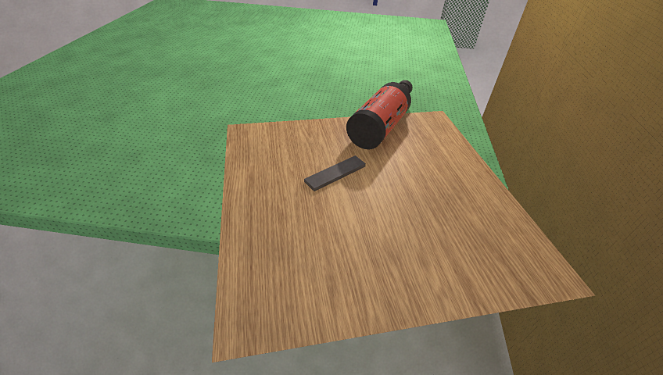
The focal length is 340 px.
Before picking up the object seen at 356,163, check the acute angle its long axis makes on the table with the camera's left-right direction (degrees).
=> 38
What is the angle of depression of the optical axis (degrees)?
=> 43
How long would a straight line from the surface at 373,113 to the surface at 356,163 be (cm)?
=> 8.5
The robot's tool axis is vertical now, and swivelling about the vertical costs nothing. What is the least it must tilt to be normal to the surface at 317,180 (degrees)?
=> 0
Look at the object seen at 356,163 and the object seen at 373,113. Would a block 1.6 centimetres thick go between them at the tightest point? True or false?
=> true
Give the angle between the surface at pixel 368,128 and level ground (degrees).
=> 90
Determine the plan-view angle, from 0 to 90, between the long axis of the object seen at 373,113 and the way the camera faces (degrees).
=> 28
